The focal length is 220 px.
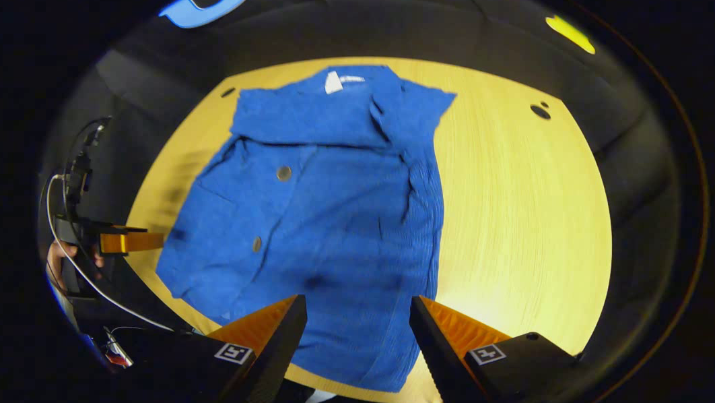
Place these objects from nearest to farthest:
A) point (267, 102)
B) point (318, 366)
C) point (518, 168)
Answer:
point (318, 366) < point (518, 168) < point (267, 102)

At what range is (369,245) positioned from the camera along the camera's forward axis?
235mm

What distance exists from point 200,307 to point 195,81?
91.3 centimetres

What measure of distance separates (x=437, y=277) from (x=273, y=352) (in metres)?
0.201

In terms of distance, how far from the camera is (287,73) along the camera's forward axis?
0.485m

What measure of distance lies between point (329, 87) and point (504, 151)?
377 millimetres

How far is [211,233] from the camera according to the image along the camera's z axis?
26.1cm

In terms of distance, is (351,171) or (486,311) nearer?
(486,311)

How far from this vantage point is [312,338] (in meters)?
0.192

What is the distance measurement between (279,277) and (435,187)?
22.1 centimetres

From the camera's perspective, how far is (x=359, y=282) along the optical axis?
217mm

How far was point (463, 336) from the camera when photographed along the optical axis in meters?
0.079

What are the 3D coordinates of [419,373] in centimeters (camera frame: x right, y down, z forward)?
(7.8, 22.6, 16.8)

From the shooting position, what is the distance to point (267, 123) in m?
0.337

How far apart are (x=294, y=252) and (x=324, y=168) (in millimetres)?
138

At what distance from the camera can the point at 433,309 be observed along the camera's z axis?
0.115 meters

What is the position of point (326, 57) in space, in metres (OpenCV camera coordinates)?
(-0.084, -0.480, 0.493)

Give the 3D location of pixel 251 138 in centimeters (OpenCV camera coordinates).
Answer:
(-17.6, -12.3, 31.8)

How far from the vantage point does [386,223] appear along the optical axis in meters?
0.245

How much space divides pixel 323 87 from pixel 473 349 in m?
0.521

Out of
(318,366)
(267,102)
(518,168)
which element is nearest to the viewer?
(318,366)

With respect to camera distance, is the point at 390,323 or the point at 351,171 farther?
the point at 351,171
